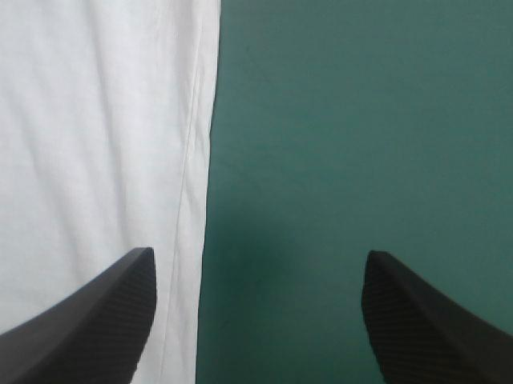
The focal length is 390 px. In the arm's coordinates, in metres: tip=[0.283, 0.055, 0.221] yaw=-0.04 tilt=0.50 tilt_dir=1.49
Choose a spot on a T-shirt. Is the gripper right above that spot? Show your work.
T-shirt: at (97, 160)
Going straight down, the gripper lands at: (251, 249)
Offset right in the picture ≈ -0.102 m
Offset up in the picture ≈ 0.056 m
Picture right, in the arm's axes = (cos(yaw), sin(yaw)) = (cos(-0.04), sin(-0.04)) = (0.999, -0.040)
Picture up, in the arm's axes = (-sin(yaw), cos(yaw)) = (0.040, 0.999)
Move = offset right × picture right + offset up × picture up = -0.102 × (0.999, -0.040) + 0.056 × (0.040, 0.999) = (-0.100, 0.060) m
Goal = tip + move = (0.283, 0.055) + (-0.100, 0.060) = (0.183, 0.115) m
Distance to move = √((-0.100)² + 0.060²) = 0.117 m
Lined up (within 0.02 m)? 0.117 ≥ 0.02, so no
